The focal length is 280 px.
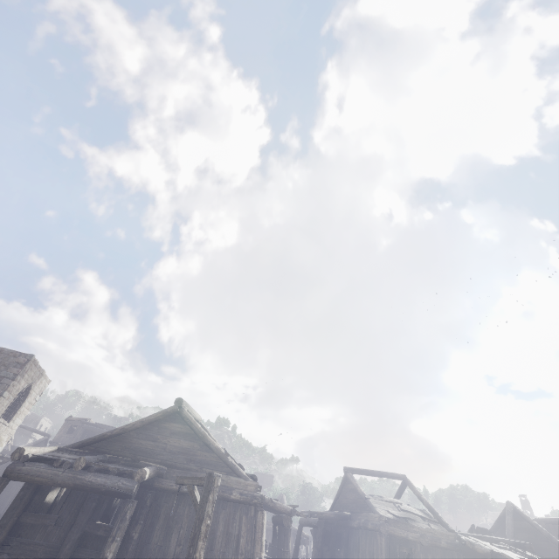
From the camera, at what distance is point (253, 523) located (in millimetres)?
11516

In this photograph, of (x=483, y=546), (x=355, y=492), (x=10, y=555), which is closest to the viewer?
(x=10, y=555)

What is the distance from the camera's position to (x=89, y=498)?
11.0 metres

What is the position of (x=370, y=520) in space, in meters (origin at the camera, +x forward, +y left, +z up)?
(17.72, -5.79, -15.25)

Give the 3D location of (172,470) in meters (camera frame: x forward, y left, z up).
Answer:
(12.36, 4.73, -8.44)

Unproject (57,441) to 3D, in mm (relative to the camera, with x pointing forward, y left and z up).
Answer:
(32500, 25848, -18840)

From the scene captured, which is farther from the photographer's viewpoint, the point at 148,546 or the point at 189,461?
the point at 189,461

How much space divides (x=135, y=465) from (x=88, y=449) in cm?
233

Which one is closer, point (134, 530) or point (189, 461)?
point (134, 530)

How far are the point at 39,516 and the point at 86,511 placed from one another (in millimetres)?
1693

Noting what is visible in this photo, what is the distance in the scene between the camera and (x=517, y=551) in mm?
16156

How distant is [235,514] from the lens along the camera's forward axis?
11609mm

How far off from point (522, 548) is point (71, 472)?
1008 inches

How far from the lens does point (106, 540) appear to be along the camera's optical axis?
10547mm

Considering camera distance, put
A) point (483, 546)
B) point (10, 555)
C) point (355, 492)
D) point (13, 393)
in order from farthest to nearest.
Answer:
point (13, 393) → point (355, 492) → point (483, 546) → point (10, 555)

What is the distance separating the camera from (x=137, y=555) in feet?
34.2

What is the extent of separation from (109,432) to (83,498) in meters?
2.37

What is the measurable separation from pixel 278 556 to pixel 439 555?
9467 millimetres

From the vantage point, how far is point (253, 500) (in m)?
12.0

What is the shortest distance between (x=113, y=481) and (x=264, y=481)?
54.8m

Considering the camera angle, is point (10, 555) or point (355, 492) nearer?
point (10, 555)

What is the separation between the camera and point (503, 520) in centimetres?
2320

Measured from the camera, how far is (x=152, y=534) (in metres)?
10.9
